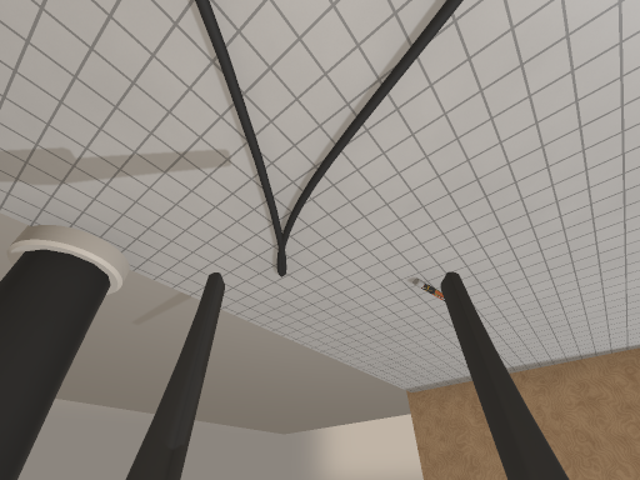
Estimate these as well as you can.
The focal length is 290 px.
spatial distance the pencil located at [428, 288] to the spot at pixel [8, 205] (centimeters): 39
nearer to lens (the pencil located at [428, 288] / the spot at pixel [164, 293]): pencil located at [428, 288]
the spot at pixel [584, 413] to the spot at pixel [589, 199] depth separation (centimeters): 26
distance from the spot at pixel [31, 184] to the spot at pixel [584, 413] (centimeters): 80
the spot at pixel [589, 199] to the spot at pixel [145, 260] dist (centimeters): 40
